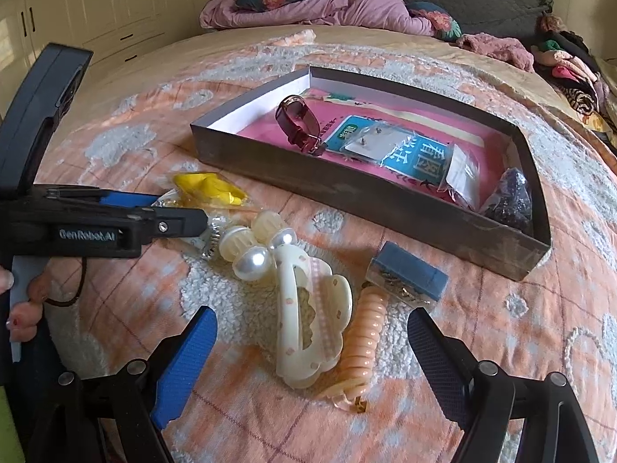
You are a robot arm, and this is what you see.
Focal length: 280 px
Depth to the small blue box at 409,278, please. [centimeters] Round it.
Around 14 centimeters.
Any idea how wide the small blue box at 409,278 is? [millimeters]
25 millimeters or so.
